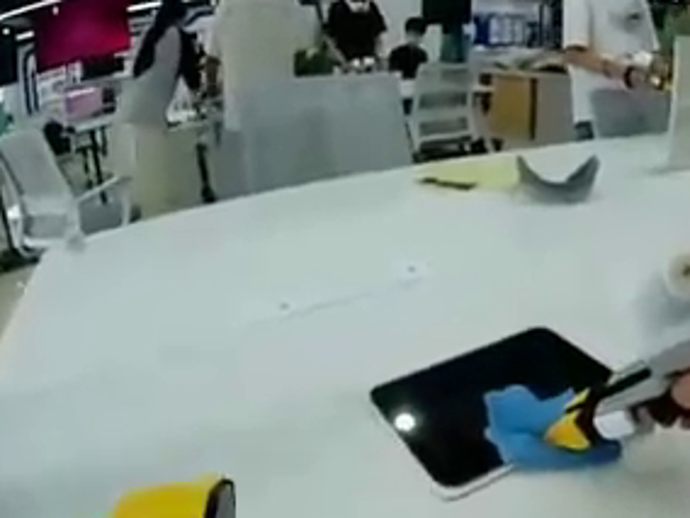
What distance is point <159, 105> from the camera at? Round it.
~103 inches
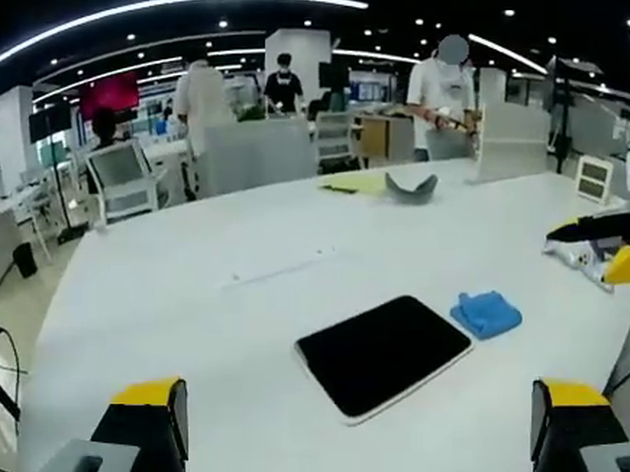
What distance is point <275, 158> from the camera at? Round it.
~49 inches
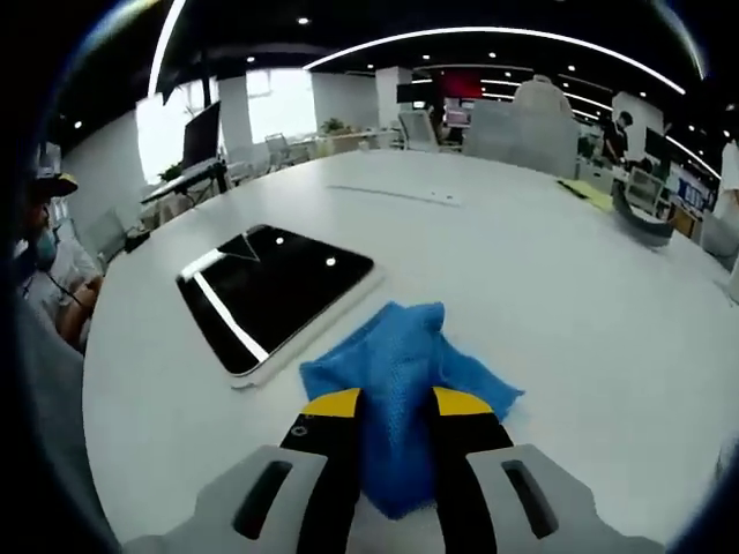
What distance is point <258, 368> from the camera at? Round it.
~5 inches
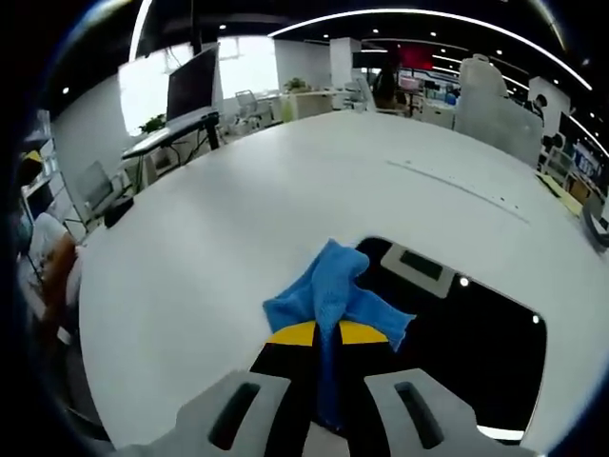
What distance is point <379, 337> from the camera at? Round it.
~3 inches
